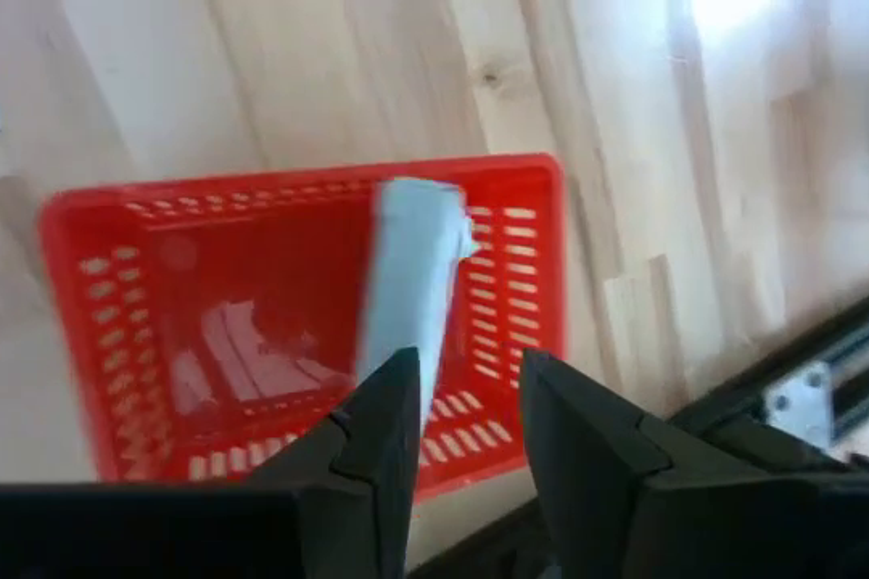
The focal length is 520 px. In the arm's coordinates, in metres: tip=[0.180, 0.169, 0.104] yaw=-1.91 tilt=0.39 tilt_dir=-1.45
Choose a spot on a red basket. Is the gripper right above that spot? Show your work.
Red basket: at (304, 322)
Spot straight below the gripper: (366, 284)
Error right in the picture ~ -0.024 m
Error up in the picture ~ -0.014 m
Picture right, in the arm's axes = (cos(yaw), sin(yaw)) = (cos(-1.91), sin(-1.91)) = (-0.333, -0.943)
Picture up, in the arm's axes = (-sin(yaw), cos(yaw)) = (0.943, -0.333)
Move = error right * picture right + error up * picture up = -0.024 * (-0.333, -0.943) + (-0.014) * (0.943, -0.333) = (-0.005, 0.027) m
Target = tip + move = (0.180, 0.169) + (-0.005, 0.027) = (0.175, 0.196) m
Distance to move = sqrt((-0.005)**2 + 0.027**2) = 0.027 m
Lined up (within 0.02 m)? 0.027 >= 0.02, so no
